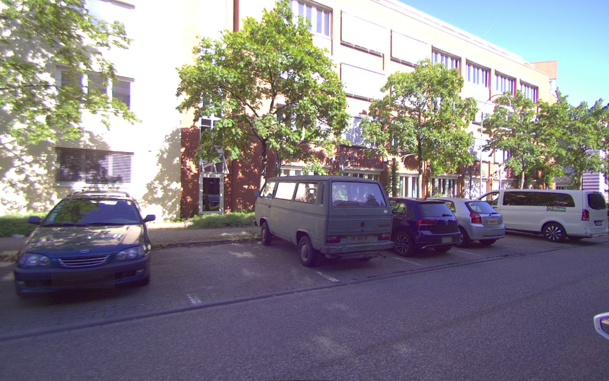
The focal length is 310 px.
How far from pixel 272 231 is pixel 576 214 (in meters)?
10.5

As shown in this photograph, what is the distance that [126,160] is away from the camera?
48.6ft

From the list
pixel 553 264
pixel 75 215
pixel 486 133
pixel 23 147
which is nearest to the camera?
pixel 75 215

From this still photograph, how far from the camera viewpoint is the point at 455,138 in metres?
16.0

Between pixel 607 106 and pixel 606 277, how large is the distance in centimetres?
3185

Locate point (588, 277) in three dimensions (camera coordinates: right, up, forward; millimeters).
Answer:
(5449, -1561, 6035)

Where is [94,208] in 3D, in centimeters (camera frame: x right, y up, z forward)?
(-480, -34, 706)

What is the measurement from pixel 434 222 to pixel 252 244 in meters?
4.77

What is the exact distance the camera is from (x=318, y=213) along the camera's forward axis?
20.4 ft

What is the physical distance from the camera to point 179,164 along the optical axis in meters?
16.6

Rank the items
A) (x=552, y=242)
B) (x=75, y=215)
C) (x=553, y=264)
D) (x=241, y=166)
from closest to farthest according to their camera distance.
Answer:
(x=75, y=215) → (x=553, y=264) → (x=552, y=242) → (x=241, y=166)

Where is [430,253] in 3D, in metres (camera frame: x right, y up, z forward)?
(3.21, -1.52, 8.10)

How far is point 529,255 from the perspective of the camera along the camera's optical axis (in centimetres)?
832

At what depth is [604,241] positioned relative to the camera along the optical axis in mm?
10917

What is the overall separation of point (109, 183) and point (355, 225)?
13151mm

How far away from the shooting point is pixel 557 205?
1127 centimetres

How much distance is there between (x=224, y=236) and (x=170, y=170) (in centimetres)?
806

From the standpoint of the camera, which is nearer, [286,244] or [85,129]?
[286,244]

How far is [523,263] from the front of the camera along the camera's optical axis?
7288 millimetres

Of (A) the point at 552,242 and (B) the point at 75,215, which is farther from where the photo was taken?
(A) the point at 552,242

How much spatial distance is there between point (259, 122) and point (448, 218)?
23.0 ft

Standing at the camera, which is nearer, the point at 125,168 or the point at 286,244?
the point at 286,244

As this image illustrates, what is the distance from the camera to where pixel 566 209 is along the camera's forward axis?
11021 mm
